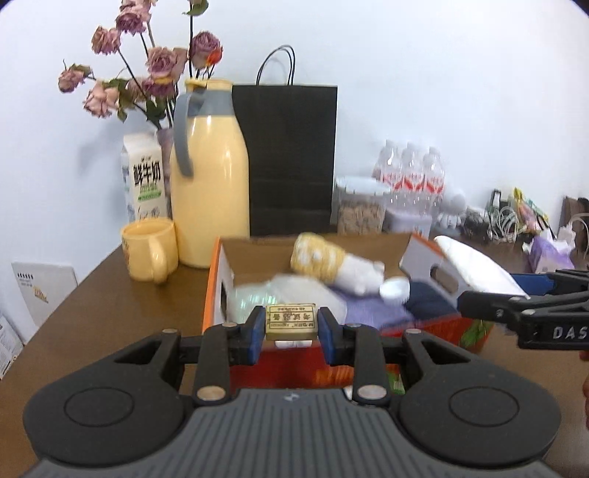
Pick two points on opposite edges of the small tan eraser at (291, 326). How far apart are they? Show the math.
Physical span ≈ 2.0 cm
Edges: (291, 303), (291, 341)
Span in pixels = 341 − 303 = 38 px
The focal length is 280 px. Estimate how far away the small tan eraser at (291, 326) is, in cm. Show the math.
Depth = focal length × physical span ÷ span in pixels = 280 × 2.0 ÷ 38 = 14.7 cm
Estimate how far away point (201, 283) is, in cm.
40.5
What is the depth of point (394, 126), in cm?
61.5
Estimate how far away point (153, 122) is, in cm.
47.3
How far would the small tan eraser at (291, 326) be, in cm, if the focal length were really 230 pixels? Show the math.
Depth = focal length × physical span ÷ span in pixels = 230 × 2.0 ÷ 38 = 12.1 cm
